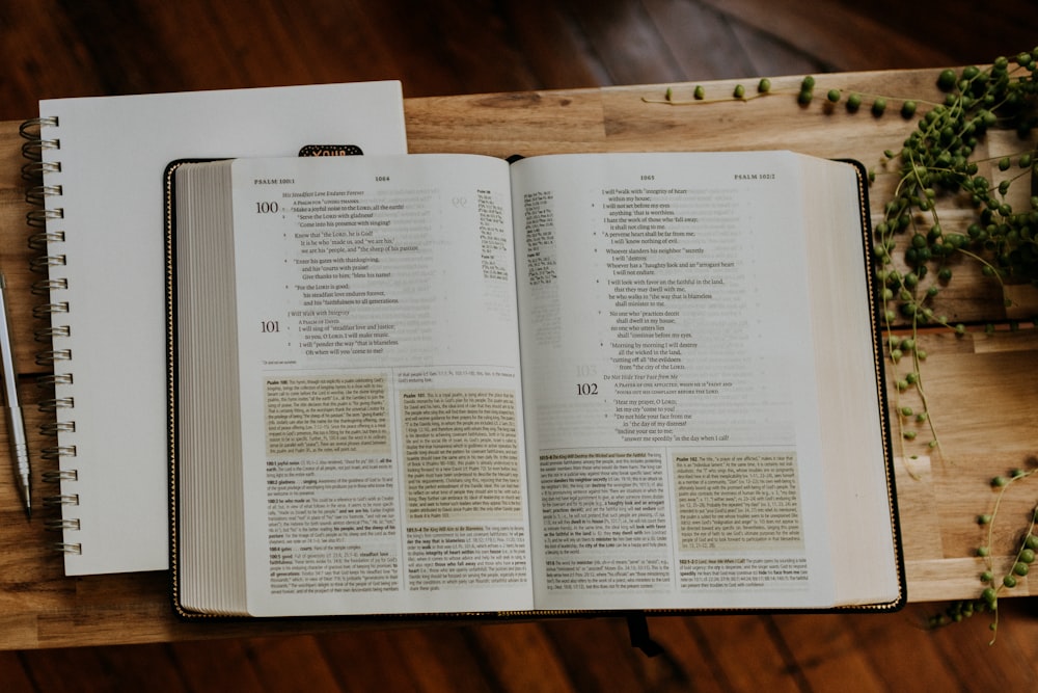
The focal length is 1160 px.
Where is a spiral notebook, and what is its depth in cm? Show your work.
Location: (130, 281)
Edges: (55, 547), (209, 94)
Span in pixels = √((209 - 55)² + (547 - 94)²) = 478 px
Actual span ≈ 24.9 cm
Depth = focal length × actual span / span in pixels = 1160 × 24.9 / 478 = 60.4 cm
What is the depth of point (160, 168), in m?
0.608
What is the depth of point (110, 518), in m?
0.591
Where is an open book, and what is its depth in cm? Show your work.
Location: (526, 385)
Edges: (173, 380), (879, 391)
Span in pixels = √((879 - 173)² + (391 - 380)²) = 706 px
Actual span ≈ 35.8 cm
Depth = focal length × actual span / span in pixels = 1160 × 35.8 / 706 = 58.8 cm
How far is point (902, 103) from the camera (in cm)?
63.1
